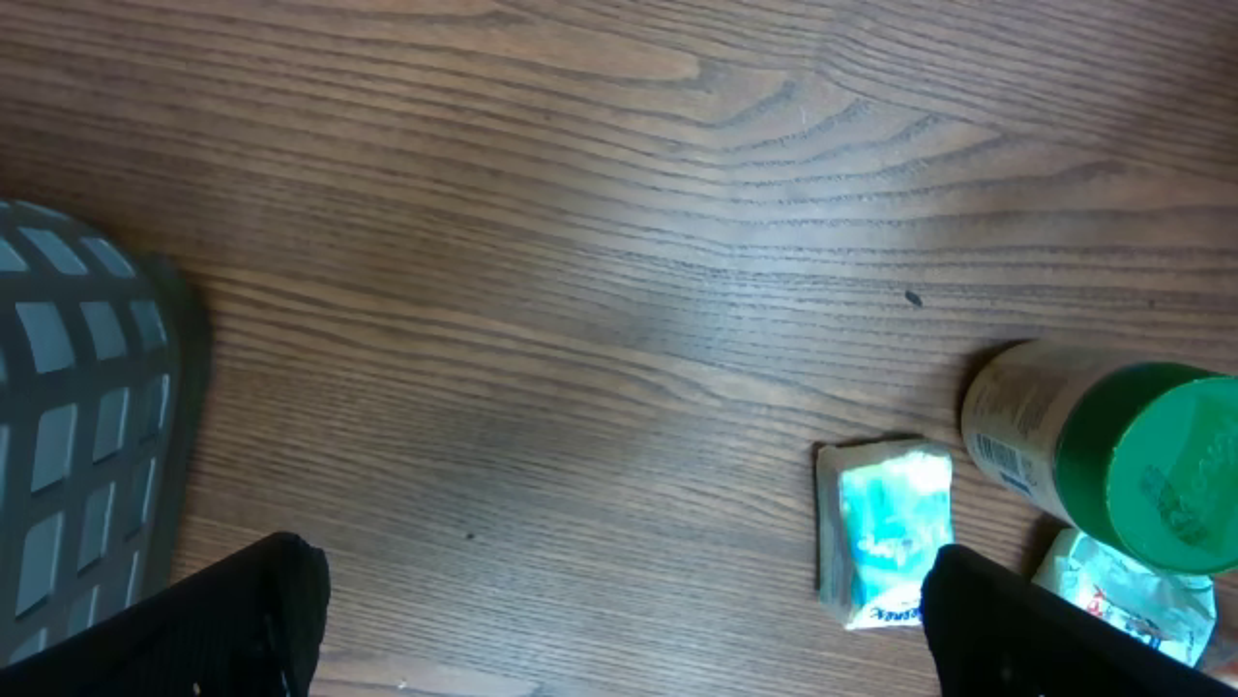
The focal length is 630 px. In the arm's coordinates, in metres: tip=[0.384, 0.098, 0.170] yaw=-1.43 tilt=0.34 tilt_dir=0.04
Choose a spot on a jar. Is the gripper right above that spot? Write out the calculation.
Jar: pixel (1132, 475)
Where the gripper would land: (604, 380)
Offset right in the picture ≈ 0.164 m
Offset up in the picture ≈ -0.016 m
Picture right, in the arm's axes = (cos(yaw), sin(yaw)) = (cos(-1.43), sin(-1.43)) = (0.140, -0.990)
Picture up, in the arm's axes = (-sin(yaw), cos(yaw)) = (0.990, 0.140)
Move = offset right · picture right + offset up · picture up = 0.164 · (0.140, -0.990) + (-0.016) · (0.990, 0.140) = (0.007, -0.165) m
New position = tip + move = (0.384, 0.098) + (0.007, -0.165) = (0.391, -0.067) m
Length of the move = √(0.007² + (-0.165)²) = 0.165 m
Lined up (within 0.02 m)? 0.165 ≥ 0.02, so no
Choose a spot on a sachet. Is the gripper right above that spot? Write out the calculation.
Sachet: pixel (886, 533)
Where the gripper would land: (604, 380)
Offset right in the picture ≈ 0.112 m
Offset up in the picture ≈ -0.056 m
Picture right, in the arm's axes = (cos(yaw), sin(yaw)) = (cos(-1.43), sin(-1.43)) = (0.140, -0.990)
Picture up, in the arm's axes = (-sin(yaw), cos(yaw)) = (0.990, 0.140)
Move = offset right · picture right + offset up · picture up = 0.112 · (0.140, -0.990) + (-0.056) · (0.990, 0.140) = (-0.040, -0.119) m
New position = tip + move = (0.384, 0.098) + (-0.040, -0.119) = (0.344, -0.021) m
Length of the move = √((-0.040)² + (-0.119)²) = 0.126 m
Lined up (within 0.02 m)? 0.126 ≥ 0.02, so no
